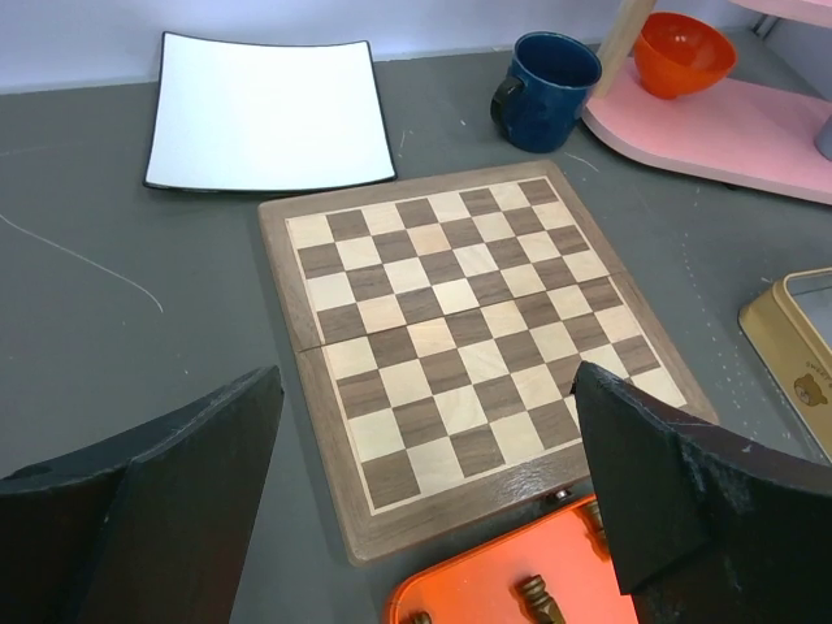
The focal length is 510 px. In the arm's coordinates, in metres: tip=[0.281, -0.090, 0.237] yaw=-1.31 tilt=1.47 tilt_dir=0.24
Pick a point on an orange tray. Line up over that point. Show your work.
Orange tray: pixel (469, 588)
Where the gripper would land: (383, 522)
Gap right in the picture ≈ 0.057 m
Gap up in the picture ≈ -0.033 m
Picture right, in the arm's axes = (cos(yaw), sin(yaw)) = (cos(-1.31), sin(-1.31)) = (0.258, -0.966)
Picture up, in the arm's axes = (-sin(yaw), cos(yaw)) = (0.966, 0.258)
Move = gap right × picture right + gap up × picture up = 0.057 × (0.258, -0.966) + (-0.033) × (0.966, 0.258) = (-0.017, -0.064) m
Target = tip + move = (0.281, -0.090) + (-0.017, -0.064) = (0.264, -0.154) m
Length of the move = √((-0.017)² + (-0.064)²) = 0.066 m
Already lined up (within 0.02 m)? 0.066 ≥ 0.02, so no
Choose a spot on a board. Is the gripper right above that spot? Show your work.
Board: pixel (449, 299)
Where the gripper would land: (383, 522)
Gap right in the picture ≈ 0.043 m
Gap up in the picture ≈ 0.165 m
Picture right, in the arm's axes = (cos(yaw), sin(yaw)) = (cos(-1.31), sin(-1.31)) = (0.258, -0.966)
Picture up, in the arm's axes = (-sin(yaw), cos(yaw)) = (0.966, 0.258)
Move = gap right × picture right + gap up × picture up = 0.043 × (0.258, -0.966) + 0.165 × (0.966, 0.258) = (0.170, 0.001) m
Target = tip + move = (0.281, -0.090) + (0.170, 0.001) = (0.451, -0.089) m
Length of the move = √(0.170² + 0.001²) = 0.170 m
Lined up (within 0.02 m)? 0.170 ≥ 0.02, so no
